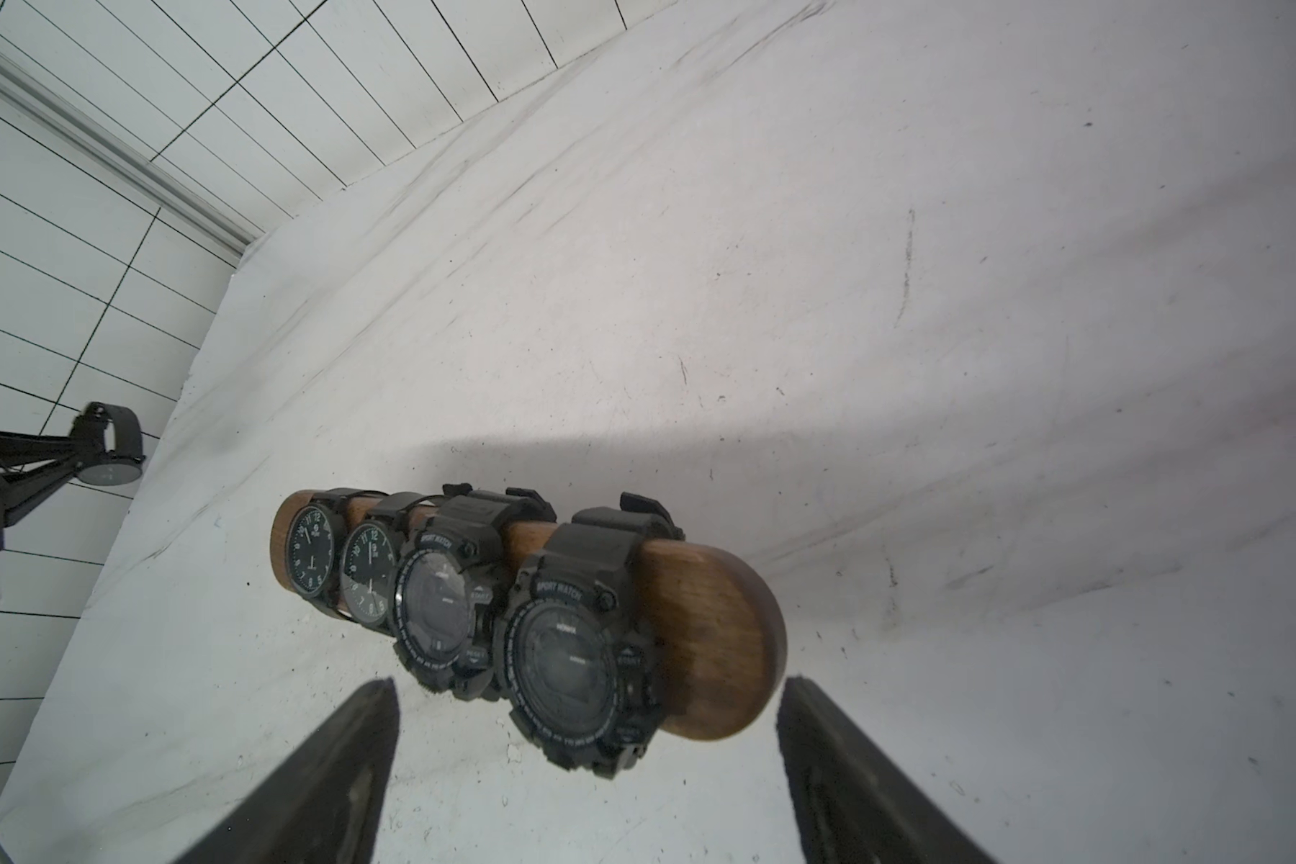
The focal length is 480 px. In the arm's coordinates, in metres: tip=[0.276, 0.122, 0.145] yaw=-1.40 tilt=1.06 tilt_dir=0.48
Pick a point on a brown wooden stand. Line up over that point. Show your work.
Brown wooden stand: pixel (713, 610)
Spot straight below the gripper: (675, 712)
Error right in the picture ≈ 0.014 m
Error up in the picture ≈ 0.023 m
Picture right, in the arm's axes = (cos(yaw), sin(yaw)) = (cos(-1.40), sin(-1.40)) = (0.170, -0.985)
Picture up, in the arm's axes = (-sin(yaw), cos(yaw)) = (0.985, 0.170)
Move = error right · picture right + error up · picture up = 0.014 · (0.170, -0.985) + 0.023 · (0.985, 0.170) = (0.025, -0.010) m
Target = tip + move = (0.276, 0.122) + (0.025, -0.010) = (0.301, 0.112) m
Length of the move = √(0.025² + (-0.010)²) = 0.027 m
Lined up to begin with (within 0.02 m)? 0.027 ≥ 0.02, so no
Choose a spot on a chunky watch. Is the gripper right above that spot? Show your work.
Chunky watch: pixel (319, 523)
Spot straight below the gripper: (675, 712)
Error right in the picture ≈ -0.169 m
Error up in the picture ≈ 0.075 m
Picture right, in the arm's axes = (cos(yaw), sin(yaw)) = (cos(-1.40), sin(-1.40)) = (0.170, -0.985)
Picture up, in the arm's axes = (-sin(yaw), cos(yaw)) = (0.985, 0.170)
Move = error right · picture right + error up · picture up = -0.169 · (0.170, -0.985) + 0.075 · (0.985, 0.170) = (0.045, 0.179) m
Target = tip + move = (0.276, 0.122) + (0.045, 0.179) = (0.321, 0.301) m
Length of the move = √(0.045² + 0.179²) = 0.185 m
Lined up (within 0.02 m)? 0.185 ≥ 0.02, so no
